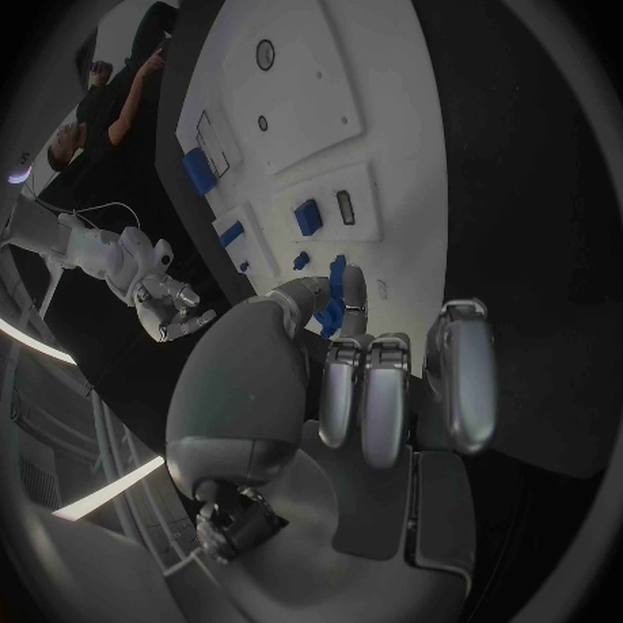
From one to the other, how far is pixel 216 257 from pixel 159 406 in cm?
120.2

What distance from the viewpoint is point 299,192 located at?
15.3cm

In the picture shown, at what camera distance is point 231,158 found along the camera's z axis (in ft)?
0.559

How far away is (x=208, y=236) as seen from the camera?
448mm

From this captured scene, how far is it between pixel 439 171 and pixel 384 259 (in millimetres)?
75

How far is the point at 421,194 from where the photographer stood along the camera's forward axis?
97 mm

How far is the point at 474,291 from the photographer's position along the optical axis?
0.109 metres

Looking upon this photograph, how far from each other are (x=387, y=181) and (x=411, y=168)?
1.9 cm

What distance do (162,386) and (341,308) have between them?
4.694 feet

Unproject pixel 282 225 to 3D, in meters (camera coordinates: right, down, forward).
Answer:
(-0.033, -0.079, 0.199)

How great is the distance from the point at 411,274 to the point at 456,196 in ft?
0.210

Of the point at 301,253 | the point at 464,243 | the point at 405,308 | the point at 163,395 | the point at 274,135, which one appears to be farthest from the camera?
the point at 163,395

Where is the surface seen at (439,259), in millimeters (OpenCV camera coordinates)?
(94, -31, 113)

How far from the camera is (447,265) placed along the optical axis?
11.5 cm

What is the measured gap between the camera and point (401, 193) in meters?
0.106

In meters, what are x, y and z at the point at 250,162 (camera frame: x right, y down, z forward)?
(-0.070, -0.138, 0.178)

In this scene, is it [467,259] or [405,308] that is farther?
[405,308]

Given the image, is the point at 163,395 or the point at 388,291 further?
the point at 163,395

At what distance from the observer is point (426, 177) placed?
0.290 ft

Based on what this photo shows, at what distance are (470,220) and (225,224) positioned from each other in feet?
1.063

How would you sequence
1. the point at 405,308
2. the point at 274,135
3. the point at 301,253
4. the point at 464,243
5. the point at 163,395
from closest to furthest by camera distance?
the point at 464,243
the point at 274,135
the point at 405,308
the point at 301,253
the point at 163,395

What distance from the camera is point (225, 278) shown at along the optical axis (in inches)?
22.35
